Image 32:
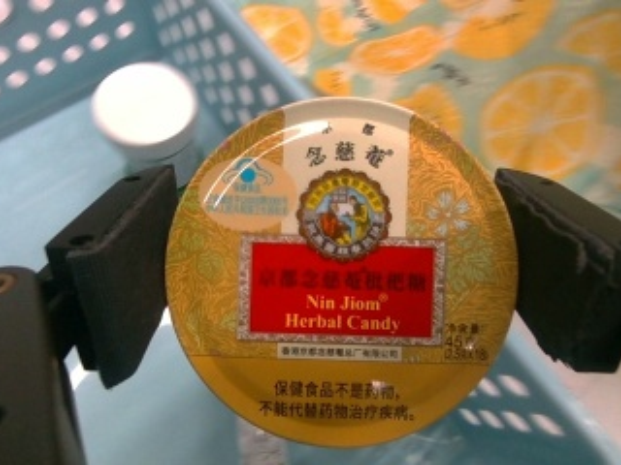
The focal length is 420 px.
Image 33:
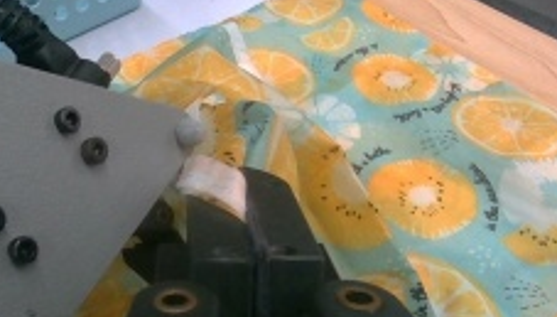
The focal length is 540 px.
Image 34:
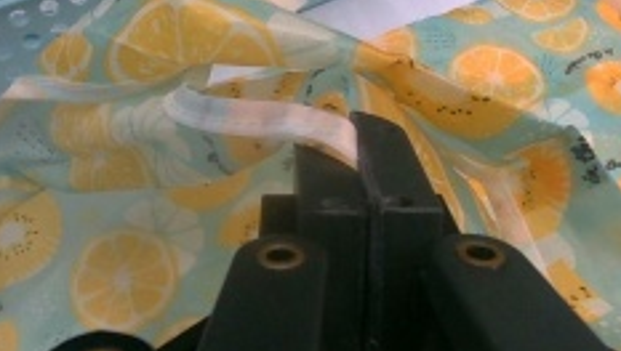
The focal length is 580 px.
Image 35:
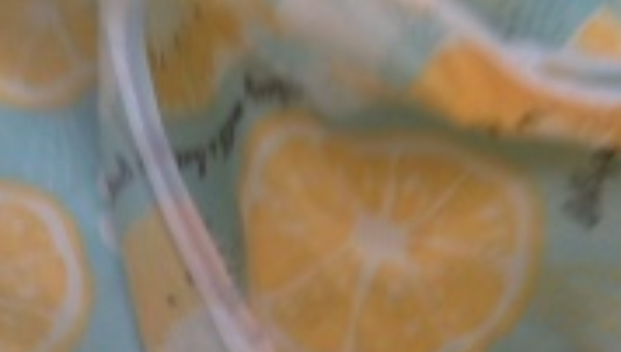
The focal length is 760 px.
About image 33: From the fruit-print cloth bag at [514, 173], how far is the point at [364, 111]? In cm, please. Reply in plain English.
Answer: Straight line: 8cm.
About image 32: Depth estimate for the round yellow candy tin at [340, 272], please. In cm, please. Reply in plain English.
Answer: 7cm or so.
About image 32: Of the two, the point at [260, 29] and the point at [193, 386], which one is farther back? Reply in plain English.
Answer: That's the point at [260, 29].
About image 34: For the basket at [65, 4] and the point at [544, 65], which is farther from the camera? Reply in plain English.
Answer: The point at [544, 65] is further away.
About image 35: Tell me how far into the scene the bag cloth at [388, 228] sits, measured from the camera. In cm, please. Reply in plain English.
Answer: 14cm or so.
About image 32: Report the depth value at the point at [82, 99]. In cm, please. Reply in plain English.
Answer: Around 23cm.
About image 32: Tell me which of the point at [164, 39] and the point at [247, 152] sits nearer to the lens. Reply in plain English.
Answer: The point at [247, 152] sits closer.
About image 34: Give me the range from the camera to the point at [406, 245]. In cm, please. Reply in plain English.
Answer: Maybe 8cm.
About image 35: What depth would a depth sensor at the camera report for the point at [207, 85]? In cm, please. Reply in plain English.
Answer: 16cm.
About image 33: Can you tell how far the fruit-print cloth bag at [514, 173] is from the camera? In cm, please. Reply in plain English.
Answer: It's 26cm away.
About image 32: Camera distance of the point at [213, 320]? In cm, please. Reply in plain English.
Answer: Estimated at 8cm.
